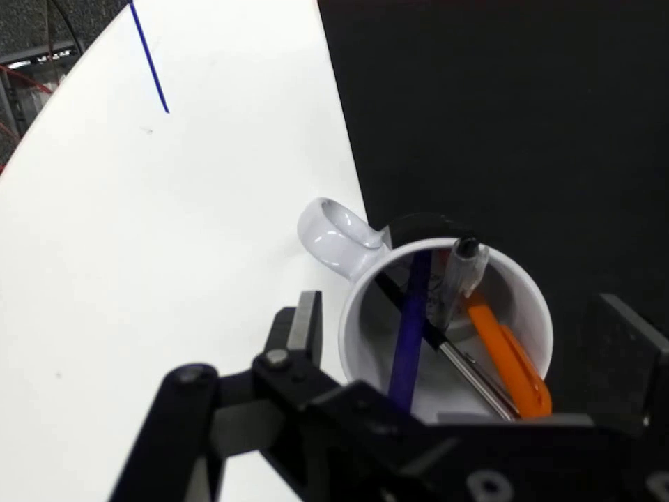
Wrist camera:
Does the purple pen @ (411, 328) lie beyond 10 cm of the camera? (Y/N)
Y
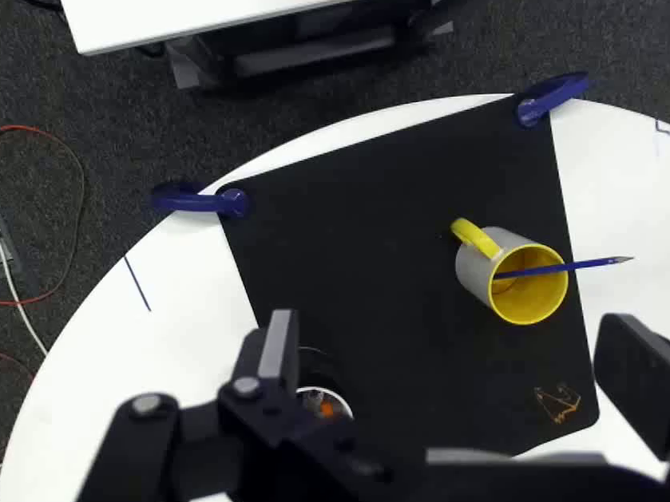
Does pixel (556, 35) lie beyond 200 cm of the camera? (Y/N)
N
